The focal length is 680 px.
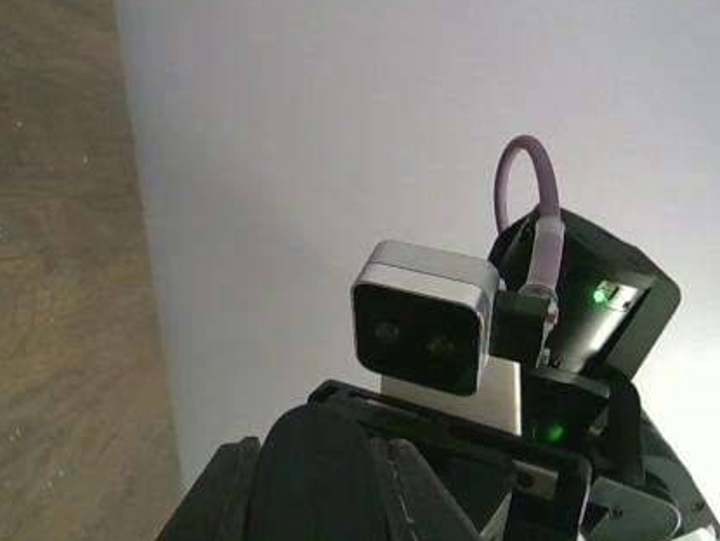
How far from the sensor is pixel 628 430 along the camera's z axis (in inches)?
12.38

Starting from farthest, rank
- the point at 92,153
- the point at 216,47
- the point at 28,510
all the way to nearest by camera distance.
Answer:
1. the point at 216,47
2. the point at 92,153
3. the point at 28,510

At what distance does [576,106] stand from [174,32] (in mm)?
450

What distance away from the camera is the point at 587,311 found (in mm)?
289

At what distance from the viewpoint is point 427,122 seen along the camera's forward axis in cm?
75.0

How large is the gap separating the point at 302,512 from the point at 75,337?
45.2cm

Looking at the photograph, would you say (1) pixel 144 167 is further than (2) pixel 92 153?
Yes

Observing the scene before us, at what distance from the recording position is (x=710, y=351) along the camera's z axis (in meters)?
0.79

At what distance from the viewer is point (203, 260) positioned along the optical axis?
748 mm

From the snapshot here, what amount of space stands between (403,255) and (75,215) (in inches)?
14.55

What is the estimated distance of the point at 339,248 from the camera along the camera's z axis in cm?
76.0

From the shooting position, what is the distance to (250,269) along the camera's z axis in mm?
755

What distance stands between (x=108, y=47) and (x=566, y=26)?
0.49 metres

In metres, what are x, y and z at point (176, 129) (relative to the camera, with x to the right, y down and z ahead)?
(-0.203, -0.156, 0.729)

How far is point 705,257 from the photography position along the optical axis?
30.70 inches

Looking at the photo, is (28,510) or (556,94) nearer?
(28,510)

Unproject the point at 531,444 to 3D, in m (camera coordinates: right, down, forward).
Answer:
(0.058, 0.059, 0.240)

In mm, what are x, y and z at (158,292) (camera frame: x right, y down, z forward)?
(-226, 24, 750)

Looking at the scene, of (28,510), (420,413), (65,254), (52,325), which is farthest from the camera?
(65,254)

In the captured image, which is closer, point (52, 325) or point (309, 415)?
point (309, 415)

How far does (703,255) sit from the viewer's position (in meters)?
0.78

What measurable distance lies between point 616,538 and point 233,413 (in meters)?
0.52

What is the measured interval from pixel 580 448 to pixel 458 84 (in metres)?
0.52
